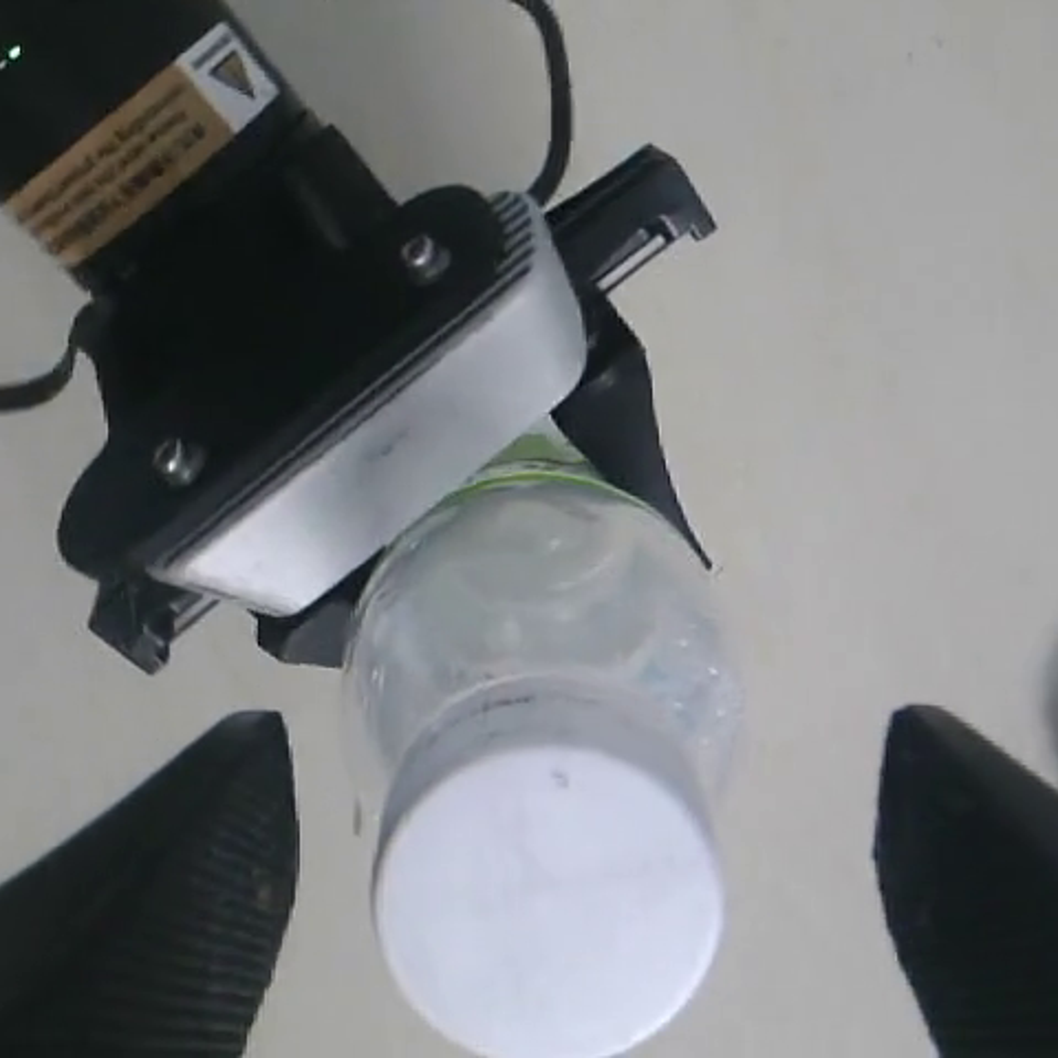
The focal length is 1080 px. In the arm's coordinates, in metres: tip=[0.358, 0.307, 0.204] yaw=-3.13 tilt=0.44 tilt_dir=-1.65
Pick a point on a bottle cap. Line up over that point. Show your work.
Bottle cap: pixel (549, 893)
Spot straight below the gripper: (592, 793)
Offset right in the image ≈ -0.005 m
Offset up in the image ≈ -0.010 m
Image right, in the arm's axes = (cos(yaw), sin(yaw)) = (cos(-3.13), sin(-3.13)) = (-1.000, -0.012)
Image up, in the arm's axes = (-sin(yaw), cos(yaw)) = (0.012, -1.000)
Move = offset right × image right + offset up × image up = -0.005 × (-1.000, -0.012) + (-0.010) × (0.012, -1.000) = (0.005, 0.010) m
Target = tip + move = (0.358, 0.307) + (0.005, 0.010) = (0.363, 0.317) m
Distance to move = √(0.005² + 0.010²) = 0.011 m
Lined up already (within 0.02 m)? 0.011 < 0.02, so yes
